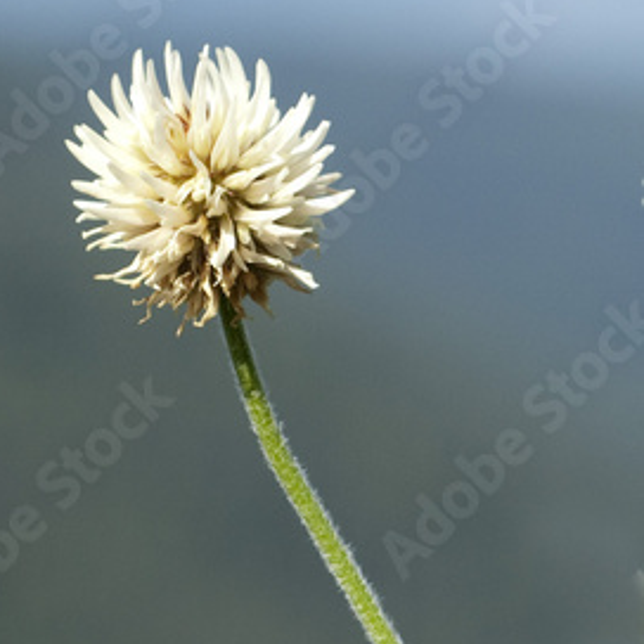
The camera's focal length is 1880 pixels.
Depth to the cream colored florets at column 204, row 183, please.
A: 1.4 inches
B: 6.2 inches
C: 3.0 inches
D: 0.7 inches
B

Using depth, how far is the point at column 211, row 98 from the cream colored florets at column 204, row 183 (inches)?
0.3 inches

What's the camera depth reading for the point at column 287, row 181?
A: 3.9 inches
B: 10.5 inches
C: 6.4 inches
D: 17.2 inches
C

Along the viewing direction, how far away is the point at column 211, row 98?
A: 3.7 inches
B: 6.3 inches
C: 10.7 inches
B

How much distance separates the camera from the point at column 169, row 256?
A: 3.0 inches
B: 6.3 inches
B

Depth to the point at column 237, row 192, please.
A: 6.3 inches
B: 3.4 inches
A

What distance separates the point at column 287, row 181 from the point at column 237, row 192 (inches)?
0.2 inches

